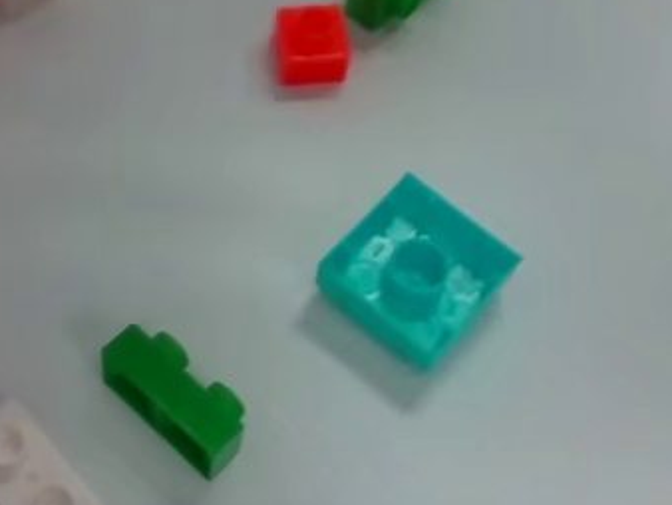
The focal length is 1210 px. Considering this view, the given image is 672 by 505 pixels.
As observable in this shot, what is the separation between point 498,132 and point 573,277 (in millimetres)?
41

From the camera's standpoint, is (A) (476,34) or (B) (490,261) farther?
(A) (476,34)

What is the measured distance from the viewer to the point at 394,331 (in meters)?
0.256

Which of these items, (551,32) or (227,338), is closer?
(227,338)

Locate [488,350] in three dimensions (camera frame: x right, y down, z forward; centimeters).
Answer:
(3.3, 2.2, 26.7)

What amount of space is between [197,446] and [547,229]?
0.324 feet

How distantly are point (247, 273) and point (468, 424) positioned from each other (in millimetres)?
58

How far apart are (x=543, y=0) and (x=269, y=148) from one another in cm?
8.4

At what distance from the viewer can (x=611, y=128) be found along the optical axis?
0.979ft

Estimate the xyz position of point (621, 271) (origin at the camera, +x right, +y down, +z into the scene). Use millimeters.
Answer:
(64, 4, 280)

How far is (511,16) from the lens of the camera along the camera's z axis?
31.1 centimetres

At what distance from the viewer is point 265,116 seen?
0.288 meters

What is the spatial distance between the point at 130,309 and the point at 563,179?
0.106 metres

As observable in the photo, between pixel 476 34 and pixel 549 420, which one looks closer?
pixel 549 420

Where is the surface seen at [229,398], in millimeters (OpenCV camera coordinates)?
(-21, 29, 241)

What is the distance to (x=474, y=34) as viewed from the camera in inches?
12.09

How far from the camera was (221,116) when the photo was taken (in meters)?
0.286

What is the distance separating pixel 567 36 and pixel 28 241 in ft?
0.468

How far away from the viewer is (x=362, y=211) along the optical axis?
0.279 meters

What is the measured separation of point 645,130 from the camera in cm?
29.9

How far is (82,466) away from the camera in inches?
9.54
